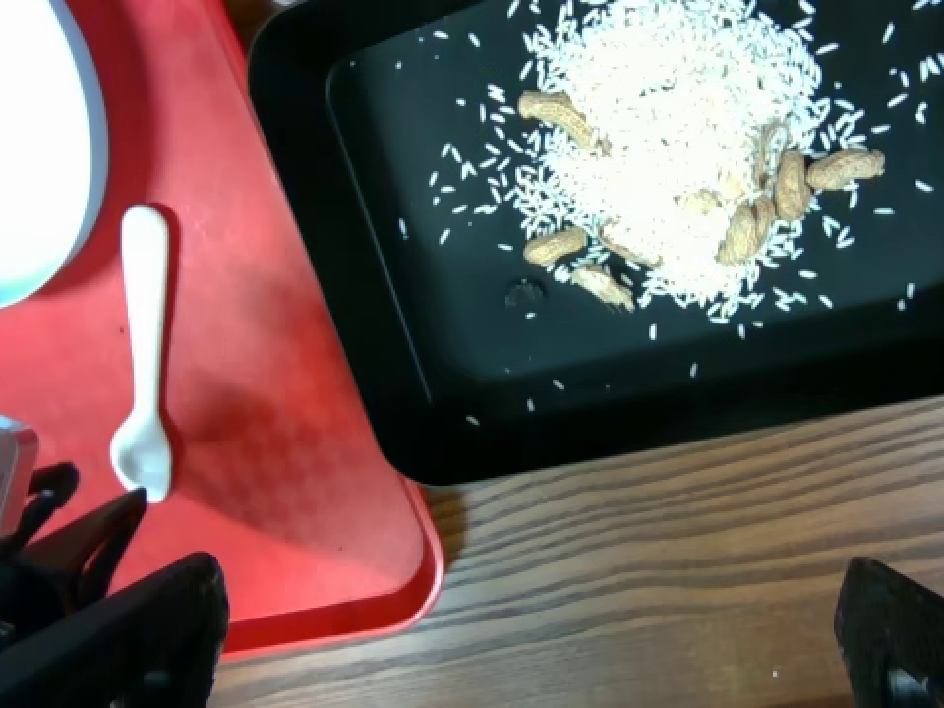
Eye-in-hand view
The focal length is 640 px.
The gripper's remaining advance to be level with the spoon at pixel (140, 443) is 20 cm.
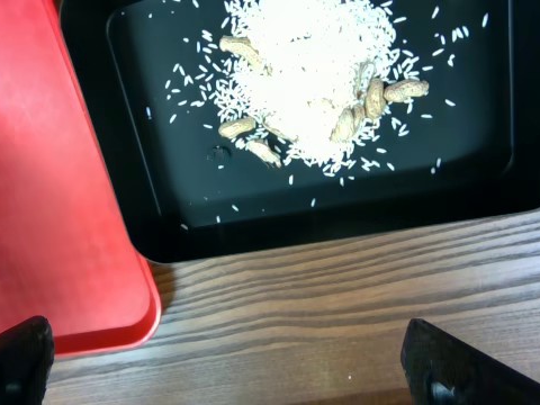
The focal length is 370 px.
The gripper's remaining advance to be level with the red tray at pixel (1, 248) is 21 cm.
